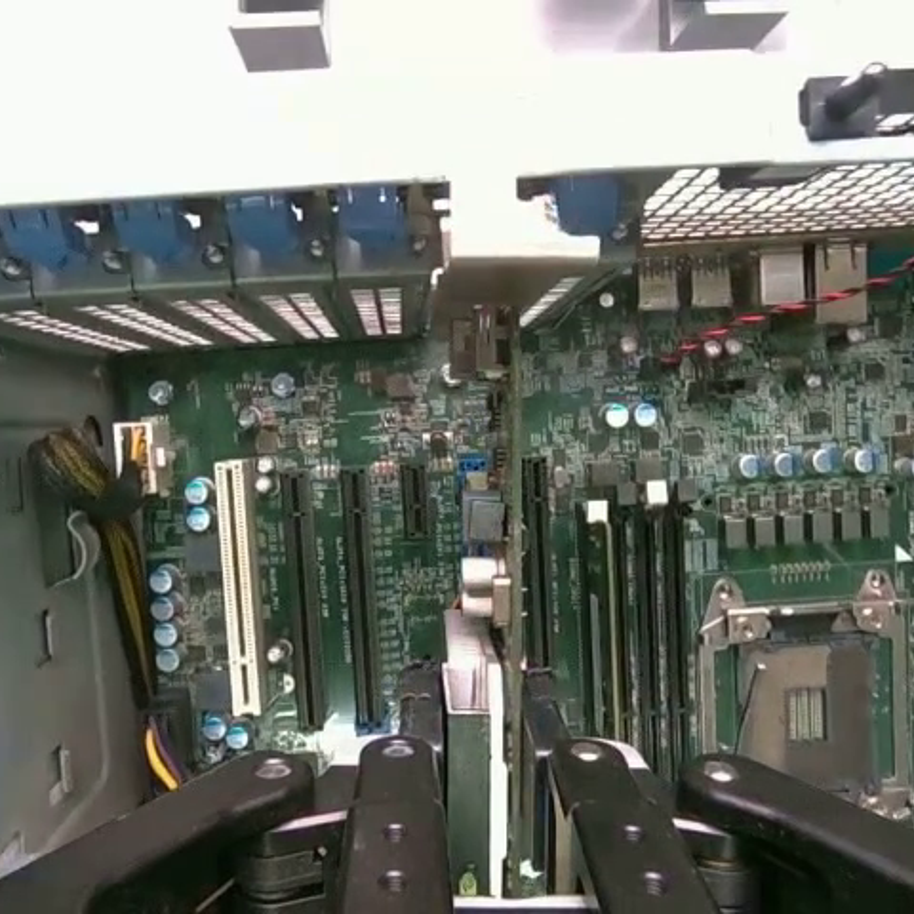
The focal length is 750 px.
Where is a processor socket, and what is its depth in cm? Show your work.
Location: (802, 695)
Edges: (699, 687), (905, 687)
Size in pixels = 905 - 699 = 206 px
True size ~ 7.7 cm
Depth = focal length * true size / size in pixels = 750 * 7.7 / 206 = 28.0 cm
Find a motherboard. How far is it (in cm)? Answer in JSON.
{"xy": [395, 421], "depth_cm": 26.1}
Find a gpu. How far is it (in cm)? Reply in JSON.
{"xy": [473, 675], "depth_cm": 13.9}
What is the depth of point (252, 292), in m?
0.161
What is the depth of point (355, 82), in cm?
10.8
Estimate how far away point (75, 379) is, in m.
0.229
